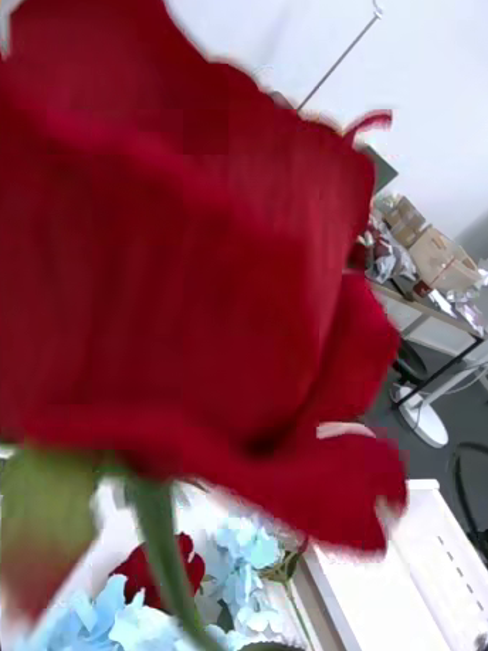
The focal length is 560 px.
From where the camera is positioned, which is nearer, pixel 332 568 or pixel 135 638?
pixel 135 638

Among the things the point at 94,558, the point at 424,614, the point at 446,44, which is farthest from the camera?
the point at 446,44

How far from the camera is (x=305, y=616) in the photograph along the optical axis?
2.149 feet

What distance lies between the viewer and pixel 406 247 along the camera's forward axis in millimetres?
2825

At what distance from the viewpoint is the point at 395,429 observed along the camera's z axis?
10.567ft

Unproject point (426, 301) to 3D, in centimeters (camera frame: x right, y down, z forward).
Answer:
(83.7, -10.9, 254.9)

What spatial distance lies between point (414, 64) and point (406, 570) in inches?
87.43

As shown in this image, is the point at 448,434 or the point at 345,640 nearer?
the point at 345,640

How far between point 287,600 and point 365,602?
5.60 inches

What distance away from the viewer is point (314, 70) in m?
2.235

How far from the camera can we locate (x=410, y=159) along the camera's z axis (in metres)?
2.849

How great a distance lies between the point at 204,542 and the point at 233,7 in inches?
73.34

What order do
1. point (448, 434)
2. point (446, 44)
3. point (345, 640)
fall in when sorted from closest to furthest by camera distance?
point (345, 640), point (446, 44), point (448, 434)

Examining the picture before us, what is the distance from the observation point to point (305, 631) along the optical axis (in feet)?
2.090

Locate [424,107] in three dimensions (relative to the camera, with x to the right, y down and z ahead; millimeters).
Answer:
(849, -1026, 2612)

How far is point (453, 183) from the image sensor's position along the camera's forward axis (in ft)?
10.352

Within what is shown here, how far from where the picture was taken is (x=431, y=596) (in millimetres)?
828

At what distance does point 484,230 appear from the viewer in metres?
3.700

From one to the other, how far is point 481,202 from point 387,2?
1641mm

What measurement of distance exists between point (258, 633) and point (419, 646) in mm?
292

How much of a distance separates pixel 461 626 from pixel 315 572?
0.286 m

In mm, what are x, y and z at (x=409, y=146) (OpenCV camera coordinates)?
(822, -889, 2770)

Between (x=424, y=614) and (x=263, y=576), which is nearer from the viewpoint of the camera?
(x=263, y=576)
